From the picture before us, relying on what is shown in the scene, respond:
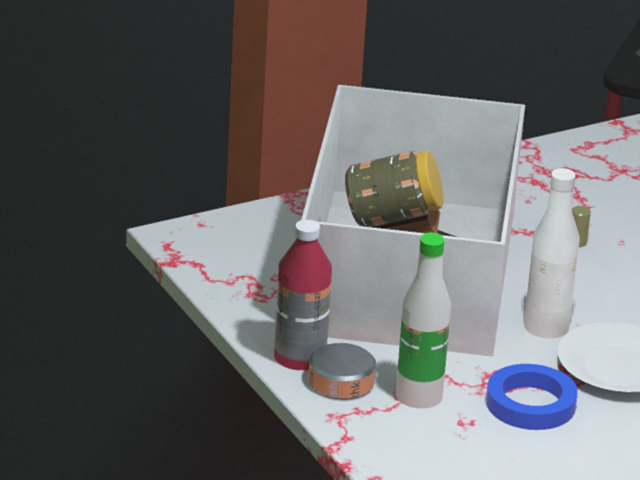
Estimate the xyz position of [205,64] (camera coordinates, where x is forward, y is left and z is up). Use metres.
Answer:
(6.358, 0.258, 0.395)

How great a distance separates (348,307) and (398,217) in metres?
0.134

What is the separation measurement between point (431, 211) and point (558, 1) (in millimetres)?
3100

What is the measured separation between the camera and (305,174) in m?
5.245

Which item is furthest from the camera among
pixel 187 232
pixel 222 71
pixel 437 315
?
pixel 222 71

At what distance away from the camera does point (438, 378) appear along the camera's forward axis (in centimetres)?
353.4

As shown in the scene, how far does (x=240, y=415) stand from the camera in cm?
517.8

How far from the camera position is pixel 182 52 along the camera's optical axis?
21.004ft

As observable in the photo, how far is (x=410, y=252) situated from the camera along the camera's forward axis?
359.5 centimetres

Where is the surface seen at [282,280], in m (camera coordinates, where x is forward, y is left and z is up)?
(3.556, 0.047, -0.051)

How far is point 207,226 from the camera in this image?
3.903 metres

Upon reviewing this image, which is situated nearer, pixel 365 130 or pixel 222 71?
pixel 365 130

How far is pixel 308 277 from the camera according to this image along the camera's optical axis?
353.8 cm

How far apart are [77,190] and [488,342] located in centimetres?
232.5

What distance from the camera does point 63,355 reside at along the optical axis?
5.317 metres

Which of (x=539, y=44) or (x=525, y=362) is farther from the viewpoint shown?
(x=539, y=44)

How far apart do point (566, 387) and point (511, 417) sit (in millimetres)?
91
